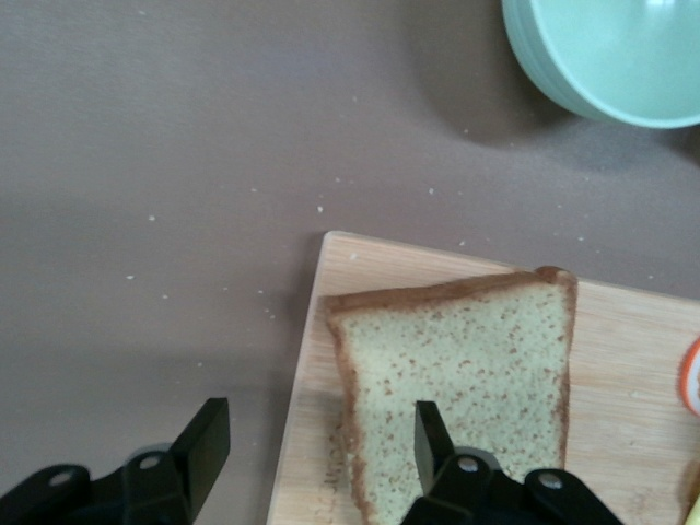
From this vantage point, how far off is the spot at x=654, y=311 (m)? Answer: 0.221 m
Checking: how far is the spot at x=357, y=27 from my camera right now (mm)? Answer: 187 mm
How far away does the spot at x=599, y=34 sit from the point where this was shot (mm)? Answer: 192 mm
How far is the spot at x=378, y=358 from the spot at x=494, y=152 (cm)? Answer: 11.4 cm
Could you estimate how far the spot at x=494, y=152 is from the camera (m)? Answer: 0.207 m
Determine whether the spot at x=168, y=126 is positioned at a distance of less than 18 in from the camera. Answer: Yes
